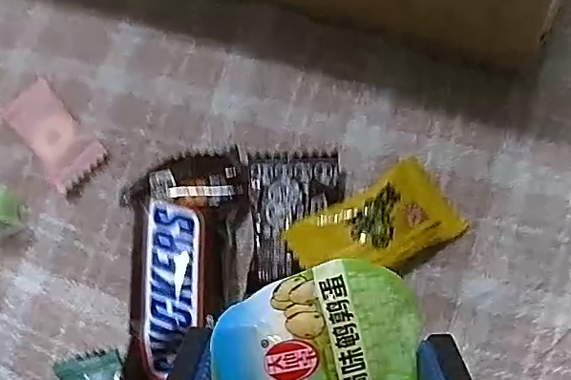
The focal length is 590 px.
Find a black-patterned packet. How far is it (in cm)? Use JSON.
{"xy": [291, 195], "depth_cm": 17.7}
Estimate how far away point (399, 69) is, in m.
0.191
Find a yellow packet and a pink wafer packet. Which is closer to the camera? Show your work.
Yellow packet: at (376, 221), depth ≈ 16.7 cm
Pink wafer packet: at (51, 133), depth ≈ 20.2 cm
Comparison: 16.7 < 20.2
Answer: yellow packet
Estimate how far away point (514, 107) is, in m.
0.181
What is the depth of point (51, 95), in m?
0.207
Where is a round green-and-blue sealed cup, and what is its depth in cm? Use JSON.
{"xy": [319, 358], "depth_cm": 11.0}
